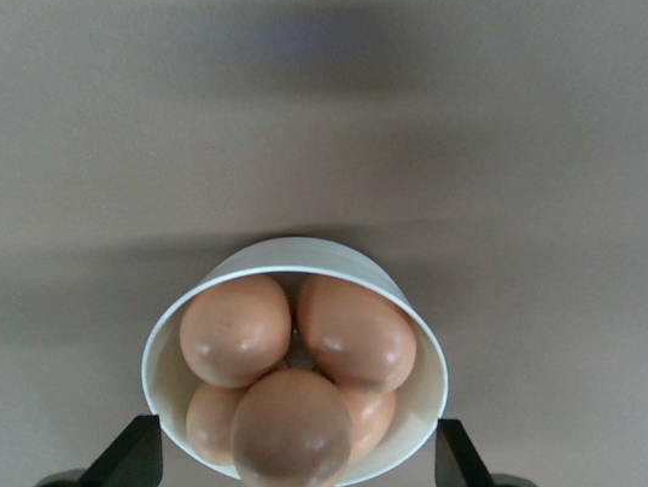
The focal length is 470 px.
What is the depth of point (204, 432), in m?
0.191
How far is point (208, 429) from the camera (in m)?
0.190
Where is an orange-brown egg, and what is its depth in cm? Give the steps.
Location: (291, 430)
Endpoints: (232, 437), (351, 437)
Size in pixels = 351 - 232 = 119 px
Real size ≈ 4.1 cm
Depth = focal length · real size / size in pixels = 470 · 4.1 / 119 = 16.2 cm
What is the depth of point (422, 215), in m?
0.196
